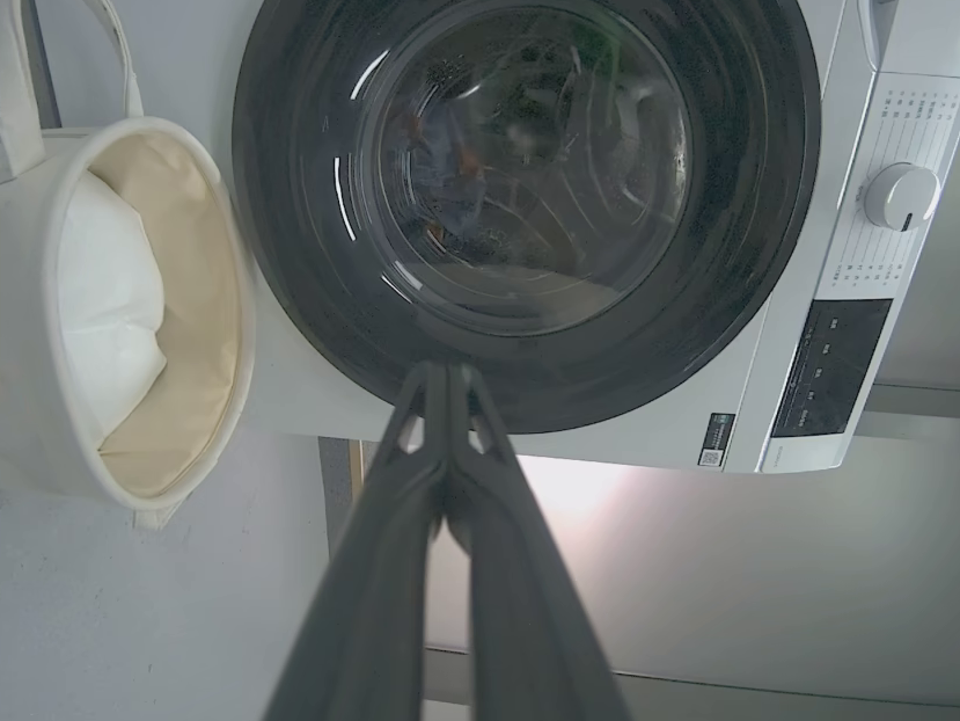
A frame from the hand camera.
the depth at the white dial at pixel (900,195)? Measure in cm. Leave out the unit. 45.4
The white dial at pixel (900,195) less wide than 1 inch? No.
